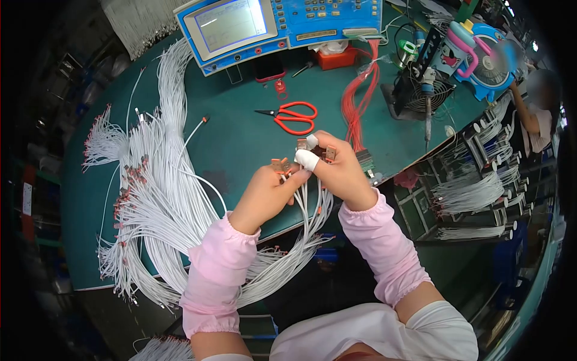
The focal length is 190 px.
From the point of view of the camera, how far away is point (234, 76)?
0.40 m

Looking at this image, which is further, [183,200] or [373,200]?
[183,200]

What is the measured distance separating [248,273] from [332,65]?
51.2 centimetres

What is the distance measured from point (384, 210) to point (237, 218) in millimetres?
201

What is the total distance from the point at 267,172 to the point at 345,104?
23.8 centimetres

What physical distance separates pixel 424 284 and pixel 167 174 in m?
0.51

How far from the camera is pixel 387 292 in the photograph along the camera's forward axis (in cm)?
23.4

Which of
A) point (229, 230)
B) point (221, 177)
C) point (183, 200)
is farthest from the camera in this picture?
point (221, 177)

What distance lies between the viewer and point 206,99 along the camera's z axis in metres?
0.41

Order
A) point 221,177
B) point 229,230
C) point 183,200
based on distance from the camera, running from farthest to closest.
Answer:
point 221,177, point 183,200, point 229,230

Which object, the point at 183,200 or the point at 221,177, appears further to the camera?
the point at 221,177

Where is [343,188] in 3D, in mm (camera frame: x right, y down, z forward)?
(65, 19, 222)

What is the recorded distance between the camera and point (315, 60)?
0.40m

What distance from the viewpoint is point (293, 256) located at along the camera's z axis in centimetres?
35.6

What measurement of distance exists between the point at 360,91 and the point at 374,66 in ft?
0.23

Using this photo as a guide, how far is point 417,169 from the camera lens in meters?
1.12

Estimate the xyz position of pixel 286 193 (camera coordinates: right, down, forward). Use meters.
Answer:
(-0.007, 0.026, 0.240)

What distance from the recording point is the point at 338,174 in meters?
0.22

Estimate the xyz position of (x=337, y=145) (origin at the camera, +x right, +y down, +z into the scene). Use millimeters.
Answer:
(59, -36, 227)

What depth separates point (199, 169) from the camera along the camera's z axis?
1.179 feet

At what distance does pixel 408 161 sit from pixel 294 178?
25.6 cm

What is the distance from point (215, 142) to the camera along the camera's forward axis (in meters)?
0.38
